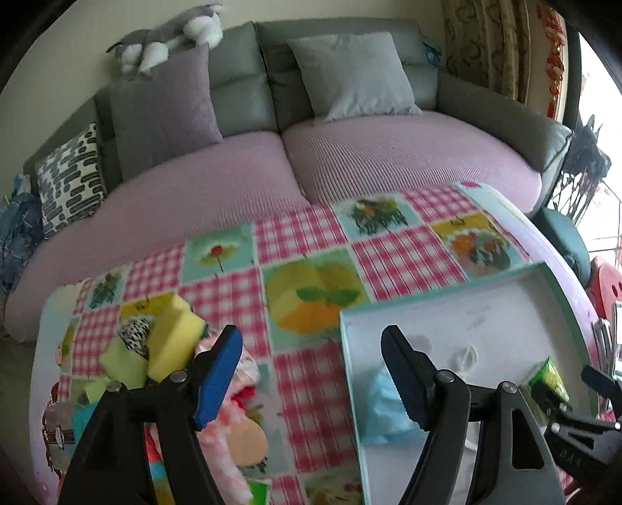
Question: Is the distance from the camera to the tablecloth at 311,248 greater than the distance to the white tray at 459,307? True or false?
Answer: true

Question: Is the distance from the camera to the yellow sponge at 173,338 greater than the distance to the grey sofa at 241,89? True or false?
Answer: false

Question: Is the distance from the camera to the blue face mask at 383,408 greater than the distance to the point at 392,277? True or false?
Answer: false

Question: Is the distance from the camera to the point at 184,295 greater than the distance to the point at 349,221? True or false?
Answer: false

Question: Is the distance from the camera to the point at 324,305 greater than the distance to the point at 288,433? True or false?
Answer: true

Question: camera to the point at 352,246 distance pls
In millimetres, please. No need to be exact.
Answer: approx. 307mm

